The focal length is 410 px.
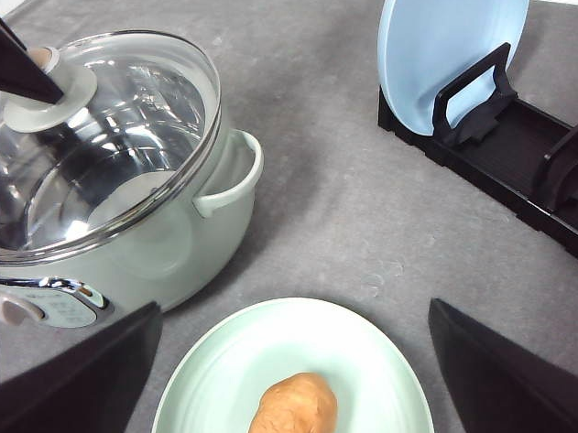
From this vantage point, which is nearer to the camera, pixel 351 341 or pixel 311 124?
pixel 351 341

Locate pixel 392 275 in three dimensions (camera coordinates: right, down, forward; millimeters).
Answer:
(94, 53, 374)

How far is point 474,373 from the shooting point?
0.324ft

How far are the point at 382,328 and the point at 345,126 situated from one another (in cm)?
24.1

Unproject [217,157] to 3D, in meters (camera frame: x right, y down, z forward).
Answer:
(-0.054, -0.044, 0.313)

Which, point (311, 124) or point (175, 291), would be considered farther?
point (311, 124)

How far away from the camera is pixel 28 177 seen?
1.359ft

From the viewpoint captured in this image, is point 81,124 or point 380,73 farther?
point 81,124

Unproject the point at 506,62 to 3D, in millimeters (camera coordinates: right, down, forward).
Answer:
(225, -160, 428)

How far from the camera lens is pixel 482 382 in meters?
0.095

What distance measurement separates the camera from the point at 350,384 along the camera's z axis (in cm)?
32.4

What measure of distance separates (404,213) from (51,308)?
1.022ft

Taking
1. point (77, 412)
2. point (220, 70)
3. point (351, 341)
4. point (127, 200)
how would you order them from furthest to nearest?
point (220, 70) → point (127, 200) → point (351, 341) → point (77, 412)

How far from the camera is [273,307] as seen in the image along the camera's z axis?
0.347 m

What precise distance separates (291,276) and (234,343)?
8.0cm

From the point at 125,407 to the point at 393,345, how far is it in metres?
0.246

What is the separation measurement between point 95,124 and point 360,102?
11.71 inches

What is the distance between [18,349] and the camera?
1.259 feet

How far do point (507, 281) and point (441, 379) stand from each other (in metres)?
0.105

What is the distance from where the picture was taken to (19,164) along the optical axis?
1.327 ft

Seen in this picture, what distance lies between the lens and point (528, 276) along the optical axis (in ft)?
1.168

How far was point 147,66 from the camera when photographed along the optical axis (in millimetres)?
385

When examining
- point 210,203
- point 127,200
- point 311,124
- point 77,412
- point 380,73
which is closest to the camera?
point 77,412
